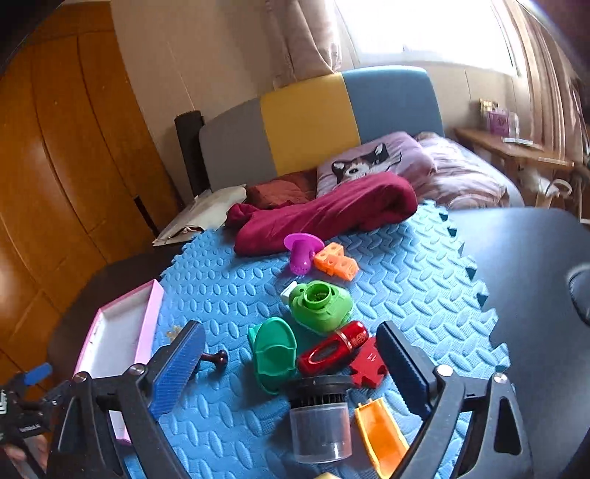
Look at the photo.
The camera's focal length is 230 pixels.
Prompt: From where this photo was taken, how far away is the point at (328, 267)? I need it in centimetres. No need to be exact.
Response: Approx. 28 centimetres

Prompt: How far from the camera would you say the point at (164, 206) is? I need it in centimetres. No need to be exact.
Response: Approx. 132 centimetres

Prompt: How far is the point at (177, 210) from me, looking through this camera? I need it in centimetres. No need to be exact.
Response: Approx. 143 centimetres

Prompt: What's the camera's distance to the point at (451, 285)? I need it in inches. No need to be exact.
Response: Approx. 8 inches

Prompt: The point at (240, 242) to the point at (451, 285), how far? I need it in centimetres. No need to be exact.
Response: Approx. 32 centimetres

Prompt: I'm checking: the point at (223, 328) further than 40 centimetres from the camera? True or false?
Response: False

